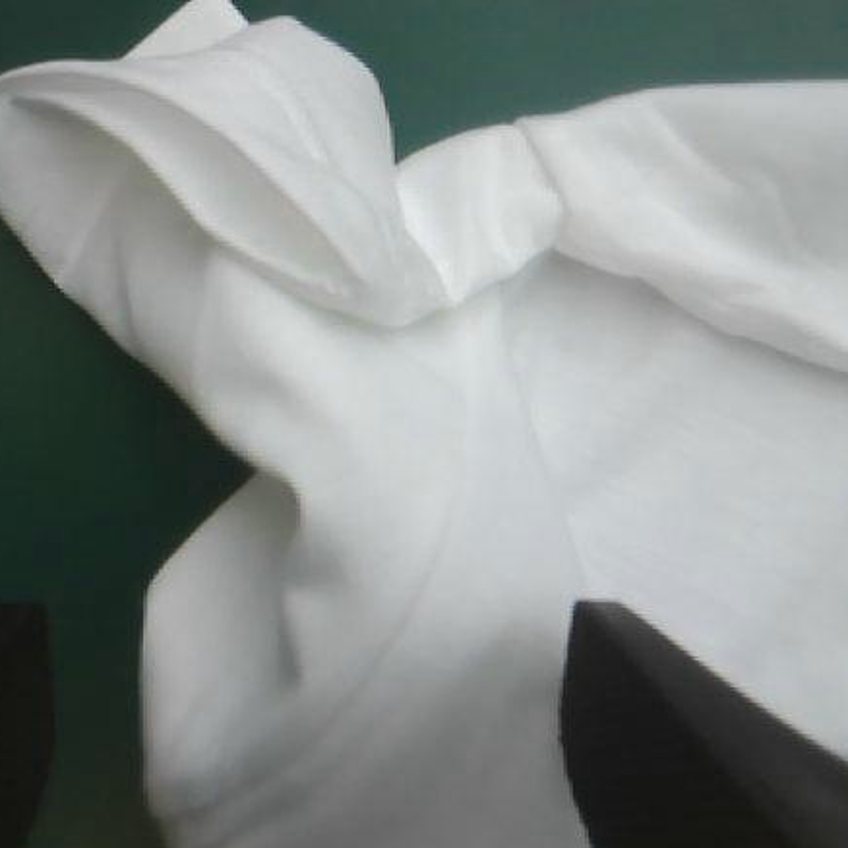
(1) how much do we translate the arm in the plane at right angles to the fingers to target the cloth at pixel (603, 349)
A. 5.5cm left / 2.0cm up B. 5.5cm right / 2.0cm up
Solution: B.
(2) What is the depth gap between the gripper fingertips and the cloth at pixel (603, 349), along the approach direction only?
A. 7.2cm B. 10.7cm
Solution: A.
